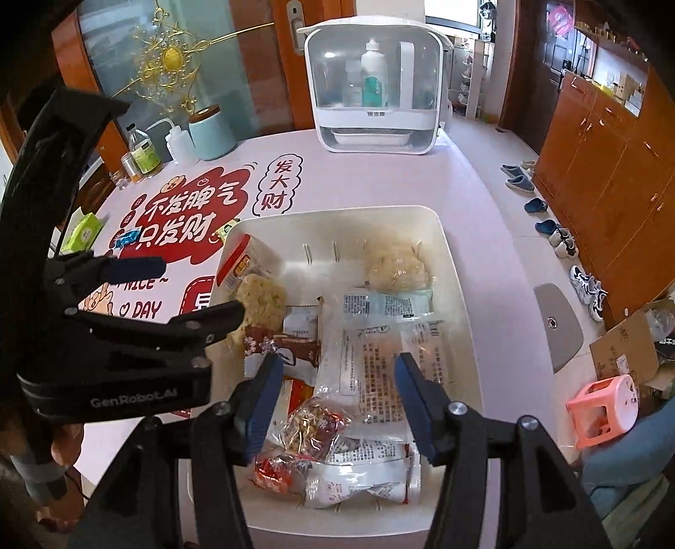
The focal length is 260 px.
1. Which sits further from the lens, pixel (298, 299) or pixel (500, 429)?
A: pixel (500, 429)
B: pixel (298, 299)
B
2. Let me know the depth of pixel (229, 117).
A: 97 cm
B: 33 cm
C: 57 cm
C
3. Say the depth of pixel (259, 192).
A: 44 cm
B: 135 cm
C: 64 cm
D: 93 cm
A
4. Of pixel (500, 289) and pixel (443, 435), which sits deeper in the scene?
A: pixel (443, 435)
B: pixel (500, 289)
B
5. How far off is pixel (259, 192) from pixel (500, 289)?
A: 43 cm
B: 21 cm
A
